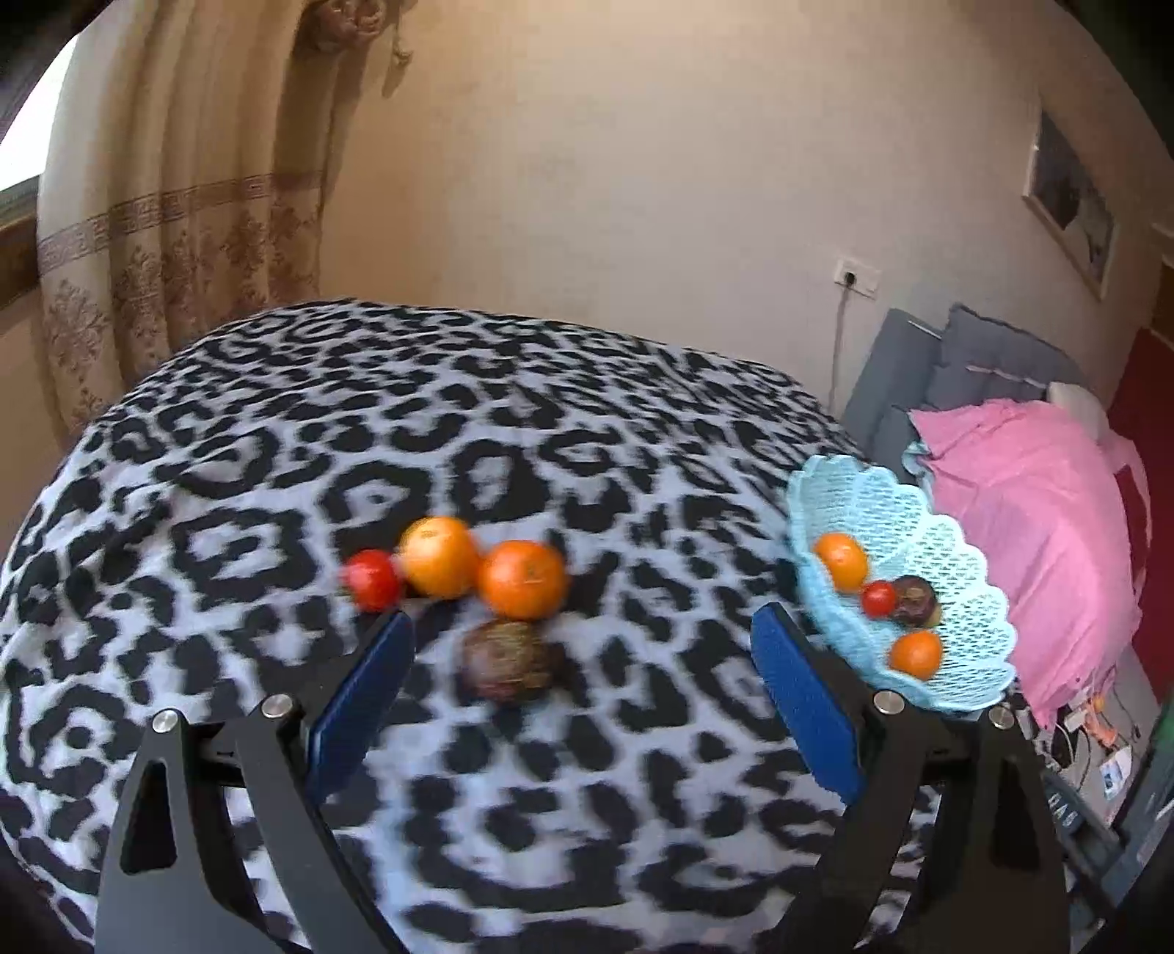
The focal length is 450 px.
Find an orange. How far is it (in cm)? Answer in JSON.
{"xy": [438, 548], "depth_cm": 19.3}
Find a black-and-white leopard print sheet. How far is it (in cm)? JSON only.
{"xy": [650, 809], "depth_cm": 14.9}
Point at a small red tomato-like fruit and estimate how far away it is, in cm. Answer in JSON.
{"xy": [368, 574], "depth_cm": 18.4}
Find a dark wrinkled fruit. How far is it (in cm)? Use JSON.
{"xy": [915, 594], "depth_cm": 24.5}
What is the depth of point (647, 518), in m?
0.288
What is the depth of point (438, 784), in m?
0.141
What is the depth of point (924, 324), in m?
1.090
